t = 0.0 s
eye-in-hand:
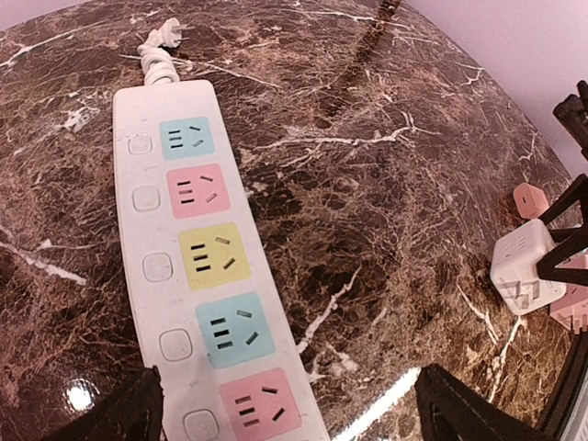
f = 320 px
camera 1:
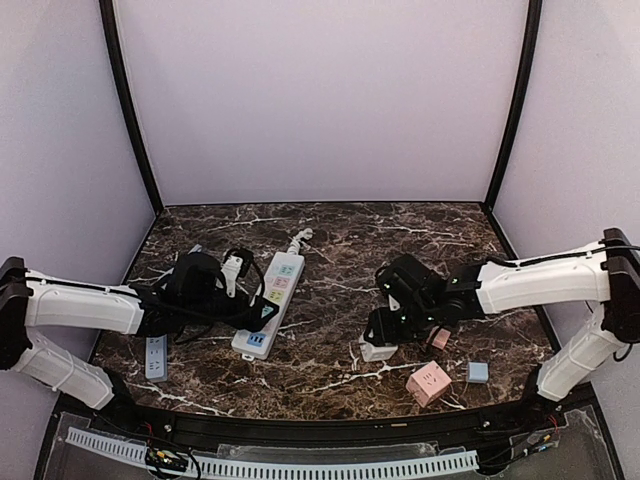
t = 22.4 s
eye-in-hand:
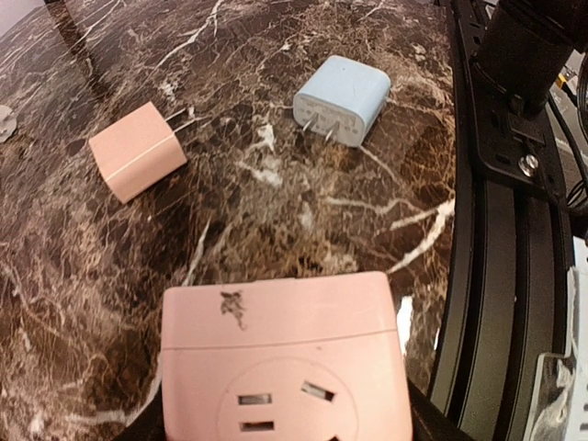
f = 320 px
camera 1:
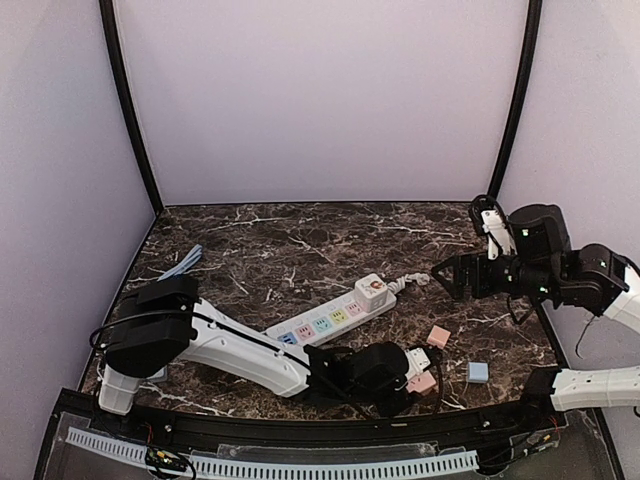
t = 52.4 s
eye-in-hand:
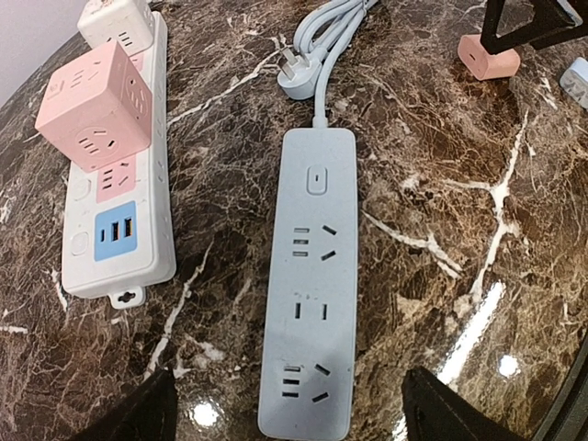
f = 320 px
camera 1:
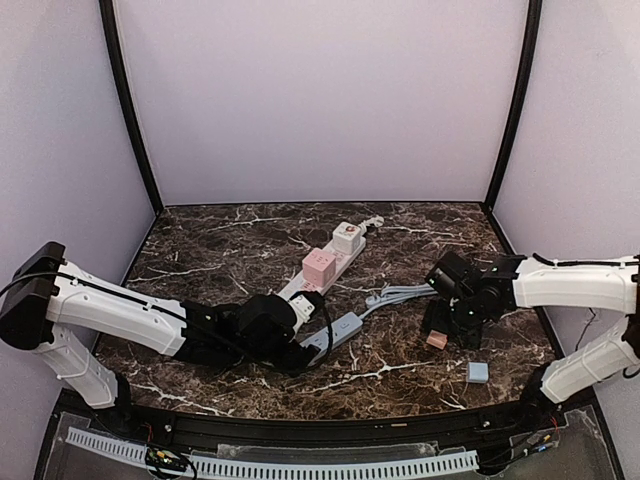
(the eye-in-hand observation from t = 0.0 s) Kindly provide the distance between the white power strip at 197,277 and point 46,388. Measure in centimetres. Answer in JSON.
{"estimate_cm": 12.0}
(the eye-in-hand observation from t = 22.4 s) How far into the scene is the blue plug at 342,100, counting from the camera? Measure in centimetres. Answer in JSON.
{"estimate_cm": 14.9}
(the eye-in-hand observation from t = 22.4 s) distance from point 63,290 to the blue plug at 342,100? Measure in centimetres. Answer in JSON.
{"estimate_cm": 17.6}
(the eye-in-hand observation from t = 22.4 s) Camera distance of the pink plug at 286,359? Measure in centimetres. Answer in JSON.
{"estimate_cm": 6.7}
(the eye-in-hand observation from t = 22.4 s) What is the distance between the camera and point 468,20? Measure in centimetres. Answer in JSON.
{"estimate_cm": 23.2}
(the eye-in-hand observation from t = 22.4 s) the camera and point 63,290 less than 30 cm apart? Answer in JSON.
{"estimate": true}
